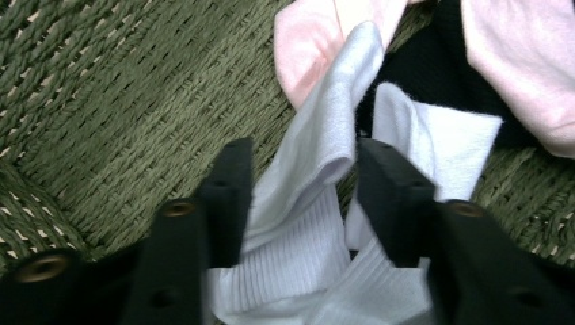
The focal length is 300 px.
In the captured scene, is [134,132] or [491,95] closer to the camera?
[491,95]

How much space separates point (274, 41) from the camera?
17.2 centimetres

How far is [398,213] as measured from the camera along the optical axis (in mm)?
76

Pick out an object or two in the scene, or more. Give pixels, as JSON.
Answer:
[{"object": "white sock", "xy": [326, 122]}]

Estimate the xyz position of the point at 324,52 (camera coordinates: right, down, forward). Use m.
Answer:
(0.021, -0.064, 0.169)

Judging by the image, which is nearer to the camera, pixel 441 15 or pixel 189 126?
pixel 441 15

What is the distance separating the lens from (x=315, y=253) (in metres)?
0.156

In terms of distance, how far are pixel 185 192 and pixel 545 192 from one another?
20.8 centimetres

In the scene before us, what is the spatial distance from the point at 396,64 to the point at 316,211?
0.094 meters

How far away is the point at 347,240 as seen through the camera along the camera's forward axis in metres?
0.156

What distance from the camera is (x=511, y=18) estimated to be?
149 mm

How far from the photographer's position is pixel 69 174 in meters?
0.177

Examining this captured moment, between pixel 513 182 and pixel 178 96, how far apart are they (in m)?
0.203

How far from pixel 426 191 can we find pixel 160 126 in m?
0.155

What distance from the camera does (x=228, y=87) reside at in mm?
179

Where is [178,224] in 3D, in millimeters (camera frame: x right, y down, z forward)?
(-26, 14, 69)

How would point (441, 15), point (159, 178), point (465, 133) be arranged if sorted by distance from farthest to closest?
point (159, 178), point (441, 15), point (465, 133)

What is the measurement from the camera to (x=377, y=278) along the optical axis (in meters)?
0.131
